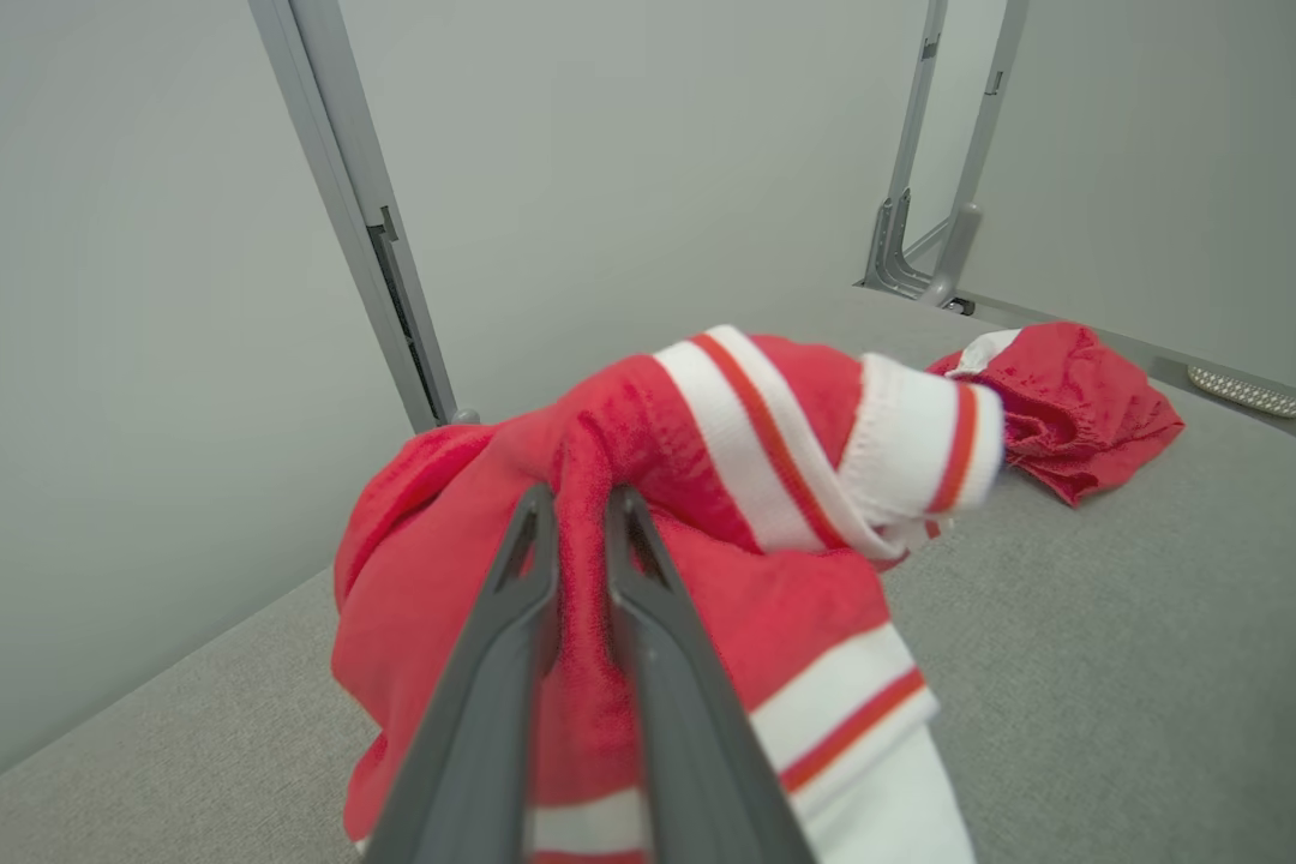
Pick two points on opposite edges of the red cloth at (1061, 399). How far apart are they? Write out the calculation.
Physical span ≈ 13.8 cm
Endpoints: (1002, 332), (1129, 477)
Apparent span = √((1129 − 1002)² + (477 − 332)²) = 193 px
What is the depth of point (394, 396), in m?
0.660
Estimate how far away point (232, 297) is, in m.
0.506
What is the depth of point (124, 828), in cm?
29.0
